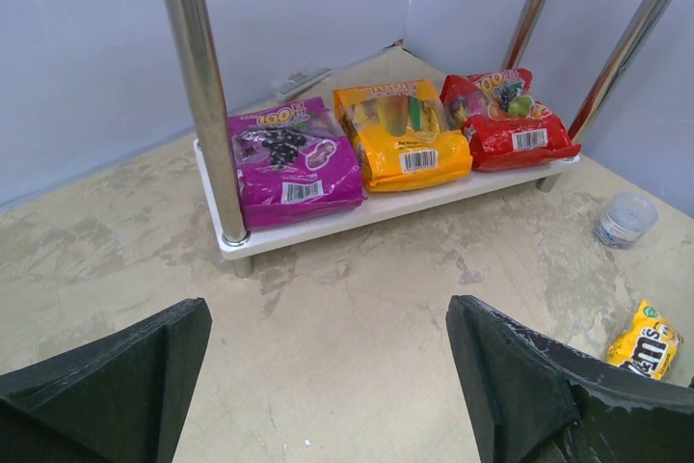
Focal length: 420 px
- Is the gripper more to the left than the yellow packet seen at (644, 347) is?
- yes
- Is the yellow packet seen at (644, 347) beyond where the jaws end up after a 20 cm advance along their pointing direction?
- no
